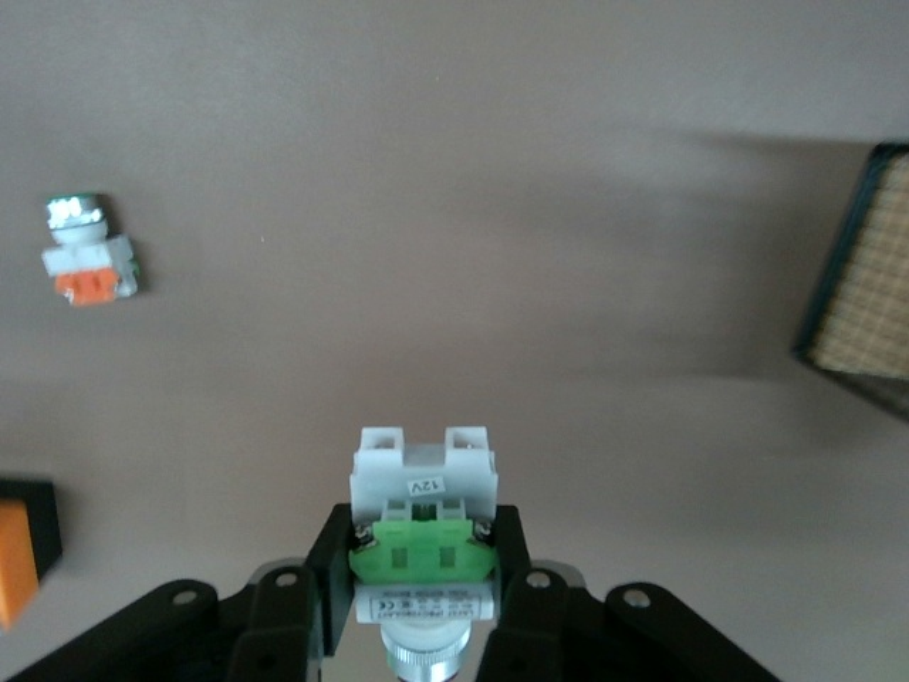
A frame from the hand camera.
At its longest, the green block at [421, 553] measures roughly 0.035 metres.
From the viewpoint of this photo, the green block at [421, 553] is 0.135 metres away.
